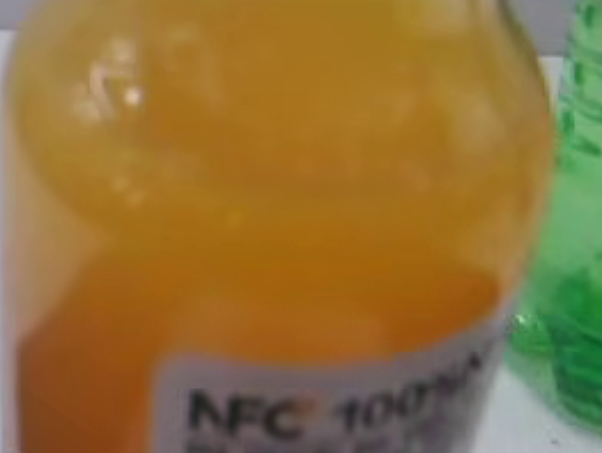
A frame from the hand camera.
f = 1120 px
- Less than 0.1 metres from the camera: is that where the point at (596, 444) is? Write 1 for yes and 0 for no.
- 0
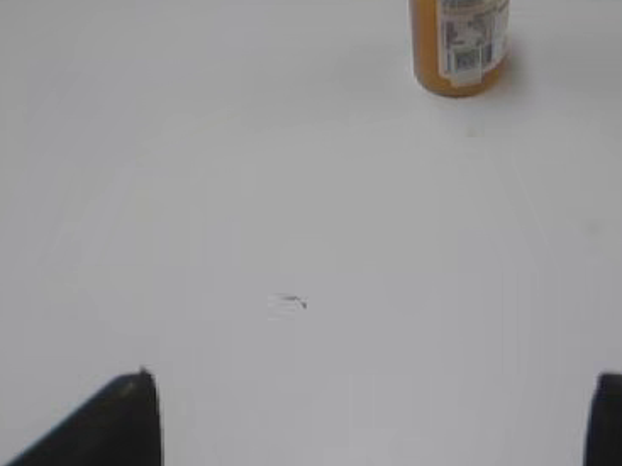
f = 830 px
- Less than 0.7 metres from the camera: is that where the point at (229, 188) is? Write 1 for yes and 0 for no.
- 1
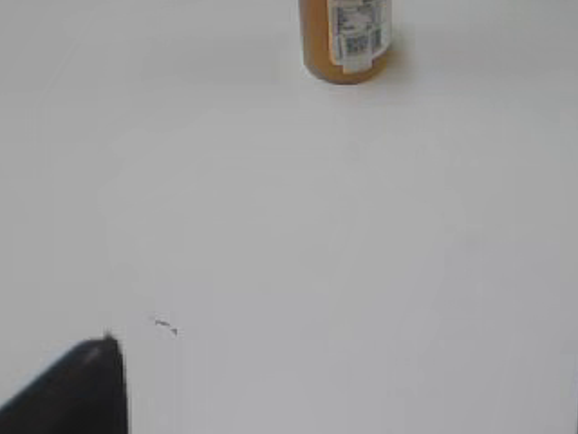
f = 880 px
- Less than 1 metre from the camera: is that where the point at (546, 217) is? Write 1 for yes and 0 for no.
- 1
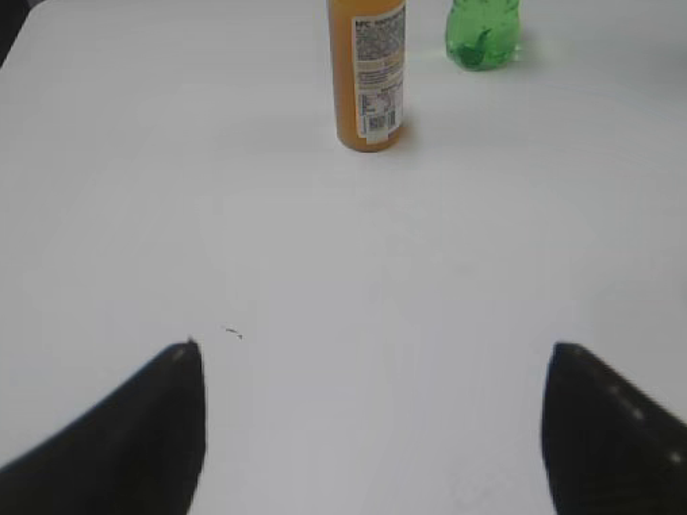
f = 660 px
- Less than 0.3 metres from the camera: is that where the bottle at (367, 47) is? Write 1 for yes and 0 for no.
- 0
